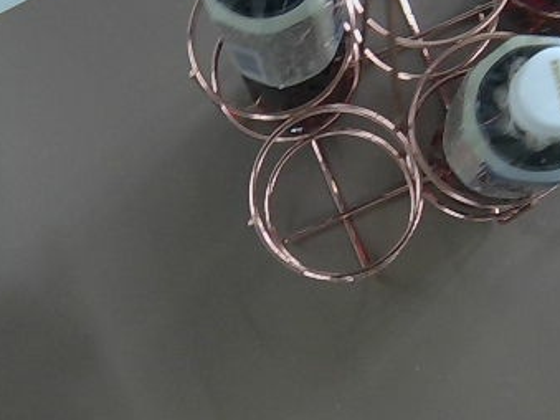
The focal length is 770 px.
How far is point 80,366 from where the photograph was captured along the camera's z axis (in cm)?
48.6

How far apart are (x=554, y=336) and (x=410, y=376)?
0.089m

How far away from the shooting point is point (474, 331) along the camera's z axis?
46.0 centimetres

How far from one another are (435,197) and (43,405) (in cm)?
27.6

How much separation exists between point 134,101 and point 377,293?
0.652ft

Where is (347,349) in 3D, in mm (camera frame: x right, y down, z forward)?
(41, 85, 467)

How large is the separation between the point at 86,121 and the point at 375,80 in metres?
0.189

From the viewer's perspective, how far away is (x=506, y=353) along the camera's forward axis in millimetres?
456

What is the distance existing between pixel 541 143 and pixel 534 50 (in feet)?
0.137

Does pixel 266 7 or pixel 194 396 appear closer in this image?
pixel 266 7

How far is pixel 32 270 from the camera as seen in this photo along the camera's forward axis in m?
0.497

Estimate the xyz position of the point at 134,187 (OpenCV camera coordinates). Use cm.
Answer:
(-9.3, -1.4, 49.5)

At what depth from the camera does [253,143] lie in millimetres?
490

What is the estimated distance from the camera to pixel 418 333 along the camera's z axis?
463 mm

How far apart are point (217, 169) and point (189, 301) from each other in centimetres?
8.5

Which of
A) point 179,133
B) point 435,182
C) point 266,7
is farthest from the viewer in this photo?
point 179,133

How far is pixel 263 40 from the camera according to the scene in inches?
14.49

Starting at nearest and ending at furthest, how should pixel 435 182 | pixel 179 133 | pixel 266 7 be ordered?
pixel 266 7
pixel 435 182
pixel 179 133

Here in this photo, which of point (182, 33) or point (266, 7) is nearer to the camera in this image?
point (266, 7)

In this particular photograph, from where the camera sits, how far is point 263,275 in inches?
18.84

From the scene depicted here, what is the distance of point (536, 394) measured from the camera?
45.1 centimetres

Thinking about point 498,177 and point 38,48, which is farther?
point 38,48

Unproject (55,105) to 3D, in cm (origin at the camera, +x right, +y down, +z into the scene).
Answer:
(-14.7, -6.9, 50.8)
